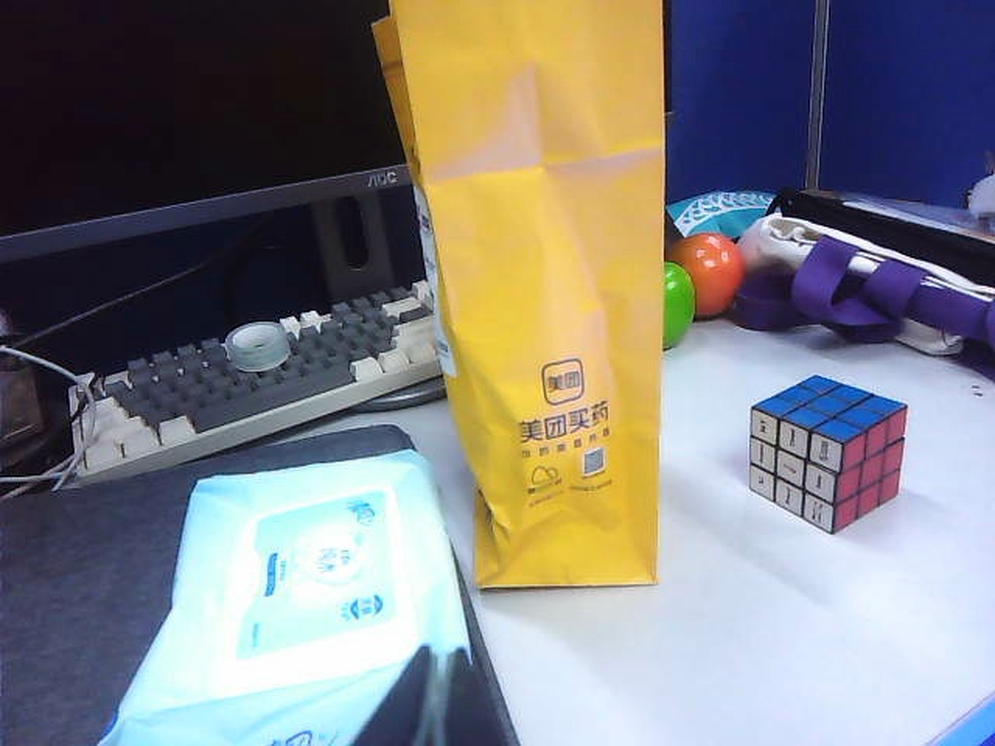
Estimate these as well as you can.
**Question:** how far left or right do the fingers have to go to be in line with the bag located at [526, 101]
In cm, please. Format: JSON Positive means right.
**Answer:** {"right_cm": 1.3}

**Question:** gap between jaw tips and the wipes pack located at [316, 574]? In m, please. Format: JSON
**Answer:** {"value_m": 0.210}

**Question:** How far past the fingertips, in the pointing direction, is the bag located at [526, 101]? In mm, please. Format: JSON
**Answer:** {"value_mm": 217}

